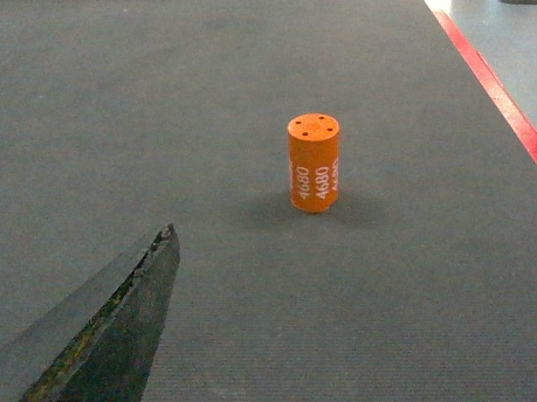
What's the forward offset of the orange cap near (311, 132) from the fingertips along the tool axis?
267 millimeters.
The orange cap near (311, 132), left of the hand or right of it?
Left.
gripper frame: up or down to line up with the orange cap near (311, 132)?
Down.
